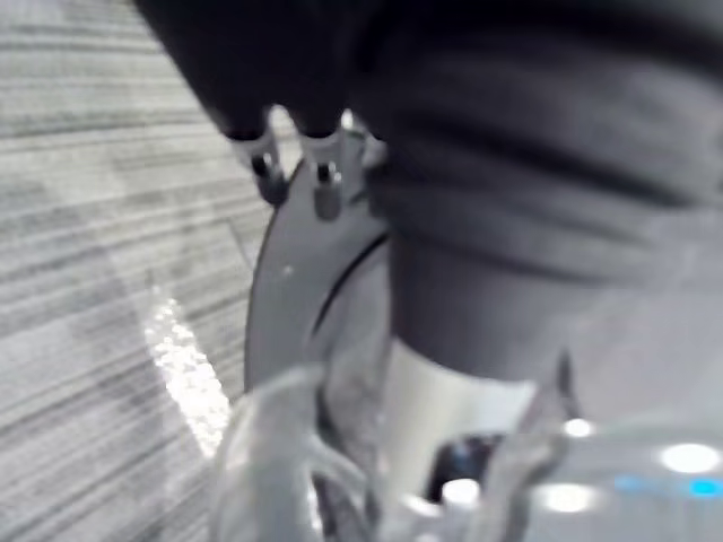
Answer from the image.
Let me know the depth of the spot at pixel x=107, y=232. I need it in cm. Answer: Roughly 41.9 cm.
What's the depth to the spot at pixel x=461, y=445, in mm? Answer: Roughly 115 mm.
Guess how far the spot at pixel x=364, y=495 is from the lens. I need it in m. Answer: Roughly 0.184 m.
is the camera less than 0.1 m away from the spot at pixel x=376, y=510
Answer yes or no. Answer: No.
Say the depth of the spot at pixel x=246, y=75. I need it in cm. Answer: Roughly 8.3 cm.
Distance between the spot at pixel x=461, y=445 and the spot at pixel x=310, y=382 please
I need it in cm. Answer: Roughly 17.5 cm.
